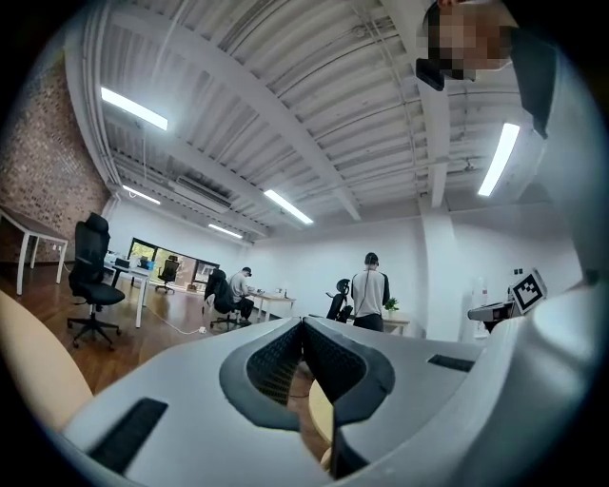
Estimate how far from the lens the surface at (366, 217) is.
A. 3.1 m
B. 2.0 m
A.
Which object has the greater depth, the surface at (299, 164) or the surface at (192, 247)?
A. the surface at (192, 247)
B. the surface at (299, 164)
A.
I want to know how far the surface at (416, 299) is from the camera.
A. 3.1 m
B. 2.1 m
B.
Determine whether the surface at (396, 271) is located at a distance greater than 4 m from the camera.
A. No
B. Yes
A.
